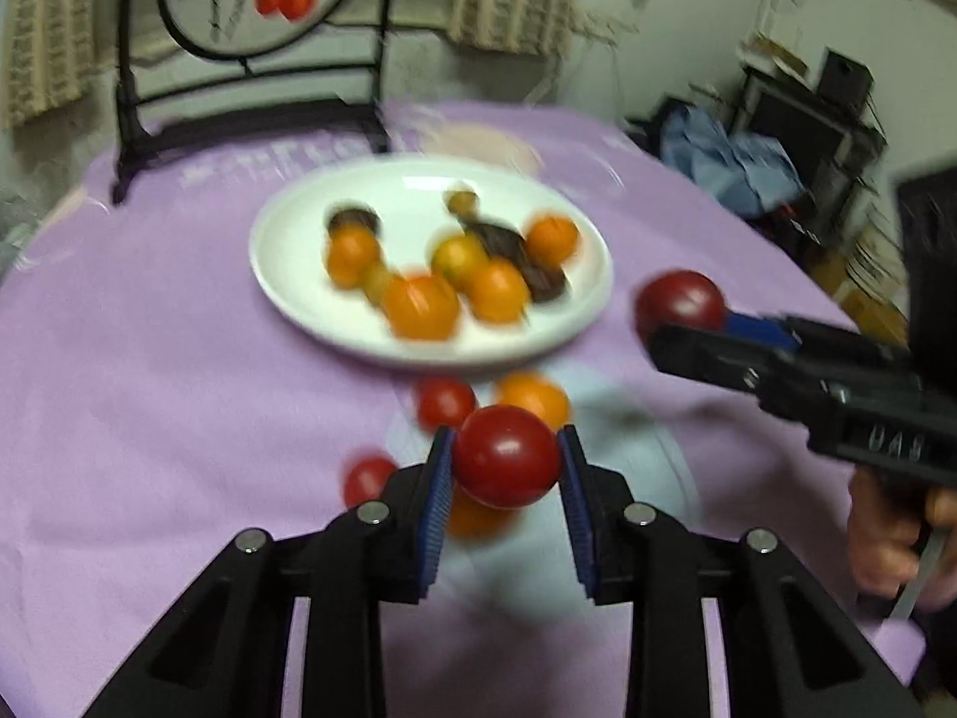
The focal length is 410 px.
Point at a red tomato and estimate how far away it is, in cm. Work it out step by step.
Location: (506, 457)
Endpoints: (500, 510), (512, 406)
Span in pixels = sqrt((512 - 500)**2 + (510 - 406)**2) = 105 px
True span ~ 2.8 cm
Distance = focal length * true span / span in pixels = 410 * 2.8 / 105 = 10.9 cm
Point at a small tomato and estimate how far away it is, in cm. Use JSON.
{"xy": [446, 402], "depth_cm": 18.7}
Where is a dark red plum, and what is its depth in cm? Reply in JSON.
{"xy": [682, 303], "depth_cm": 13.5}
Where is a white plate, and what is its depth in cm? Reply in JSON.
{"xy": [407, 230], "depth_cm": 32.1}
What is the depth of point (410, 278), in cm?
21.5
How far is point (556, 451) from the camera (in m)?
0.10
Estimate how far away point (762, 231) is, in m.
0.92
